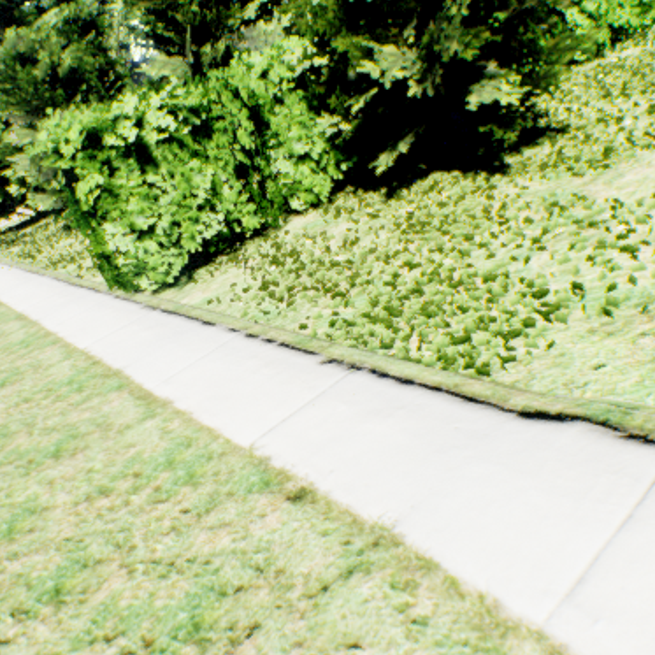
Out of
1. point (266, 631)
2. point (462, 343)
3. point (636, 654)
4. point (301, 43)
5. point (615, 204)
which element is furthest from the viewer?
point (301, 43)

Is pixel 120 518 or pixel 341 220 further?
pixel 341 220

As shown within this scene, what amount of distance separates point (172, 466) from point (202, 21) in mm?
14847

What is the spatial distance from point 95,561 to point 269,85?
7788 millimetres

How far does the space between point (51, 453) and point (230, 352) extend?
6.33ft

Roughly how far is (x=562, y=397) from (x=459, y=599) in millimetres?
1562

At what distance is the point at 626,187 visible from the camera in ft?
22.2

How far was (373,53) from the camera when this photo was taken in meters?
7.70

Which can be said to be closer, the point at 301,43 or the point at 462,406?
the point at 462,406

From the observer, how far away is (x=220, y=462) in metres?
3.94

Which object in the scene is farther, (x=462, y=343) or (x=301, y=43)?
(x=301, y=43)

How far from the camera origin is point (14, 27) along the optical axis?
48.7 ft

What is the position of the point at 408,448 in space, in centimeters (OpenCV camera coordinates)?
(47, 75, 357)

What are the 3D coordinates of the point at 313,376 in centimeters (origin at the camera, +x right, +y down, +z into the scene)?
(-15, 41, 469)

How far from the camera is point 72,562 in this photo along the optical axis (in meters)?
3.38

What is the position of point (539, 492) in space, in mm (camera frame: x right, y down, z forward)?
(1041, 834, 3011)

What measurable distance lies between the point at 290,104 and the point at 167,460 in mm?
6855

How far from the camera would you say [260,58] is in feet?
29.3

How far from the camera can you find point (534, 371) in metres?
4.13

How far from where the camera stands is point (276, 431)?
13.5ft

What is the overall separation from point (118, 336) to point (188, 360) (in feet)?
6.12

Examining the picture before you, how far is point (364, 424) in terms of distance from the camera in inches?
154

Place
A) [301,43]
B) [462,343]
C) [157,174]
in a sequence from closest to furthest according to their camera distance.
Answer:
[462,343], [157,174], [301,43]
